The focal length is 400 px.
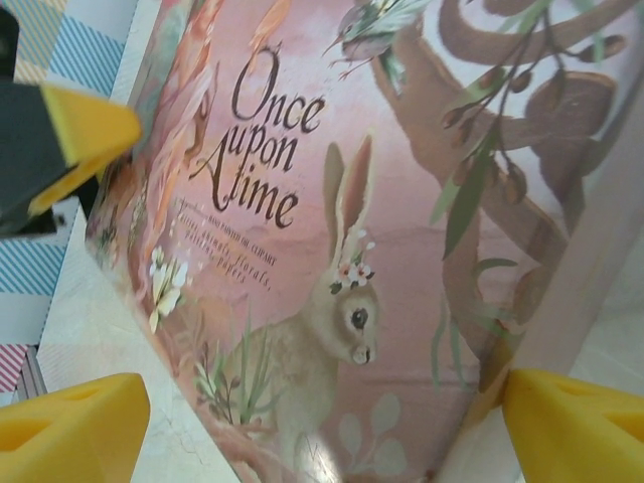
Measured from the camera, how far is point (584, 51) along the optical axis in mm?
67

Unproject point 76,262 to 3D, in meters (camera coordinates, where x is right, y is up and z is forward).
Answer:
(-0.338, -0.027, 0.552)

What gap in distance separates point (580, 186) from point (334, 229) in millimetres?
52

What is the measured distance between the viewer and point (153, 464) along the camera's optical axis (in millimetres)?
307

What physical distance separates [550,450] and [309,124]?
95 mm

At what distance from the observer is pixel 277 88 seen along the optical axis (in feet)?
0.417

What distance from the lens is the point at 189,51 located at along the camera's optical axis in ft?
0.598

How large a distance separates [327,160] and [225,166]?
51 millimetres

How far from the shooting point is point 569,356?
120mm

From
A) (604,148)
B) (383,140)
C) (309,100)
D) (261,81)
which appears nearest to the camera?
(604,148)

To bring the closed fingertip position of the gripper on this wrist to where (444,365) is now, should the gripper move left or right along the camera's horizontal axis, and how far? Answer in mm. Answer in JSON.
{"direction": "right", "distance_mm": 22}

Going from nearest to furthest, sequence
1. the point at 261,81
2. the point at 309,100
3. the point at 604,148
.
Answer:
the point at 604,148 → the point at 309,100 → the point at 261,81

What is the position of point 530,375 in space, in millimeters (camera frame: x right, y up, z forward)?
(46, -29, 85)

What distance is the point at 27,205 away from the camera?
0.166m

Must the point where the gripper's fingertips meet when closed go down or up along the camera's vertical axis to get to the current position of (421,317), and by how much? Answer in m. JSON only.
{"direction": "up", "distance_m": 0.020}

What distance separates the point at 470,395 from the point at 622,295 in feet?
0.291

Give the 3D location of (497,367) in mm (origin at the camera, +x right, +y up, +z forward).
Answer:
(35, -24, 76)

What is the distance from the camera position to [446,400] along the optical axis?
0.238ft

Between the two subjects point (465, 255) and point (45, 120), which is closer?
point (465, 255)

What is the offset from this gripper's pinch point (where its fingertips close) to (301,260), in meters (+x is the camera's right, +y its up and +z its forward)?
(-0.006, 0.030, 0.013)

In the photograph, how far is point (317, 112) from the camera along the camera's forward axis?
0.364ft

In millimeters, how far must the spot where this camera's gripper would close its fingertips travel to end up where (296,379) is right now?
9

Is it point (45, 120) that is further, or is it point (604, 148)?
point (45, 120)

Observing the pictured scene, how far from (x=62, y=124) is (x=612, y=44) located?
0.179 metres

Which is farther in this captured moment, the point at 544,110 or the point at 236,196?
the point at 236,196

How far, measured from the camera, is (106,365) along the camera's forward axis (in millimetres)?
409

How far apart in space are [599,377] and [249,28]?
0.170m
